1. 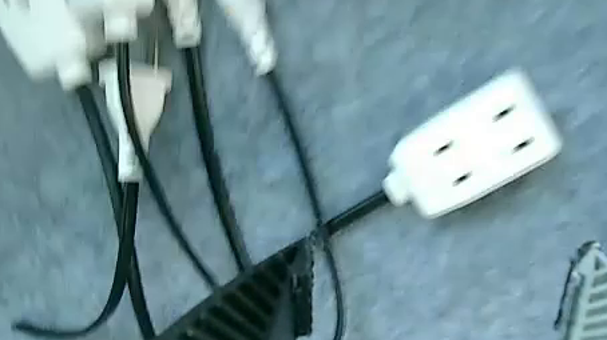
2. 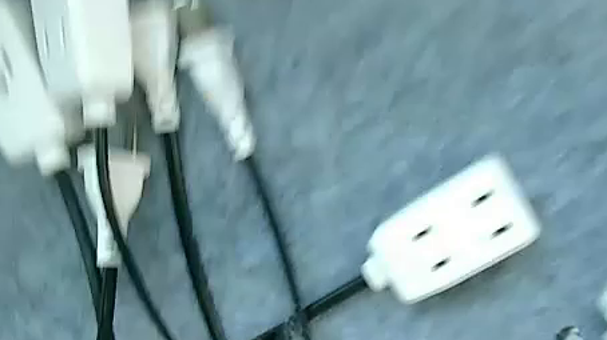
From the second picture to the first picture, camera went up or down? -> down
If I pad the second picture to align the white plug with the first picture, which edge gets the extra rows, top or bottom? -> bottom
